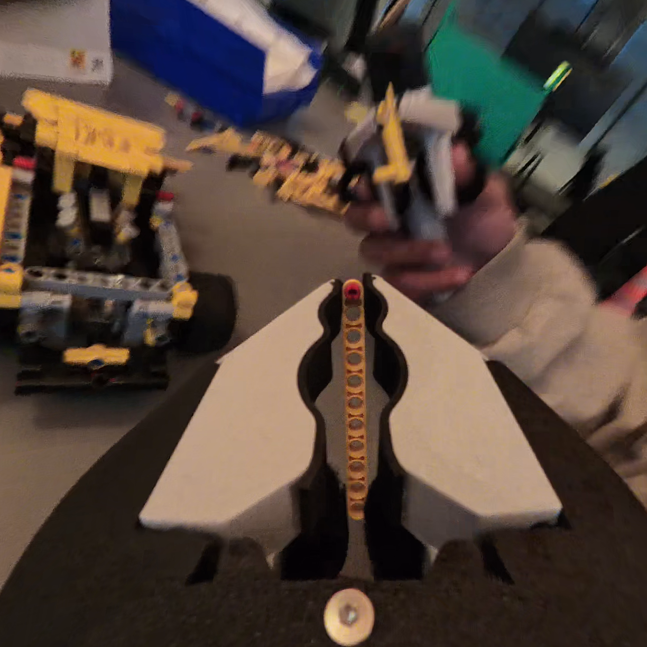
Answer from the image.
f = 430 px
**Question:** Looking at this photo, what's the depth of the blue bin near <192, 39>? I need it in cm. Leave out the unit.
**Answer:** 49.1

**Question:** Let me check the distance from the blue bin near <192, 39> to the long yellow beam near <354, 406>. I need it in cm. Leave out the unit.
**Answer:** 51.4

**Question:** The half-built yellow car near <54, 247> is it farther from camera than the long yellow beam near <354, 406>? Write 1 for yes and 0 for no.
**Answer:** 1

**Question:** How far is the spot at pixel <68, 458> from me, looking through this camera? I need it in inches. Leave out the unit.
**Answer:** 7.3

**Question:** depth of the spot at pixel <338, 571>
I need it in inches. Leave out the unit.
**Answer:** 7.6

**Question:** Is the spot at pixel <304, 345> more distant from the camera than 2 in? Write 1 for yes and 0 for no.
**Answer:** 1

